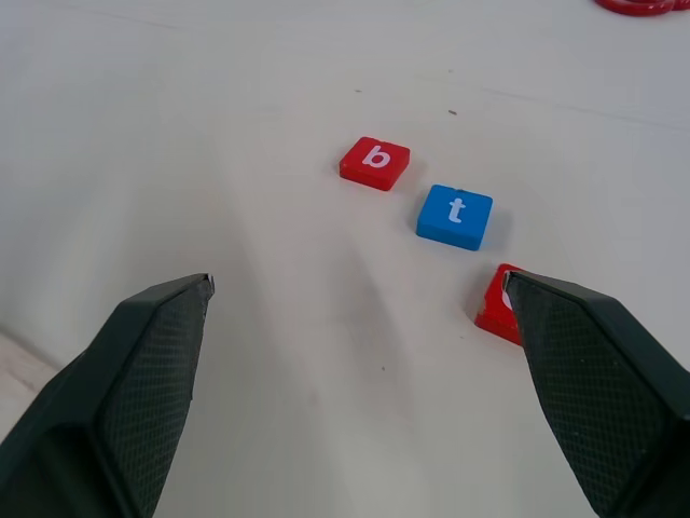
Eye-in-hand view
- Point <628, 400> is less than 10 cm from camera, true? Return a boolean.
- True
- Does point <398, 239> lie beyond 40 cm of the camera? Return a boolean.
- False
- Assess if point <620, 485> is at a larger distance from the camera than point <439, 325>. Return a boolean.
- False
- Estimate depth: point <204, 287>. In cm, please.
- 9.9 cm.
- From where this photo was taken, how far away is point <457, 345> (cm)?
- 17.4 cm.
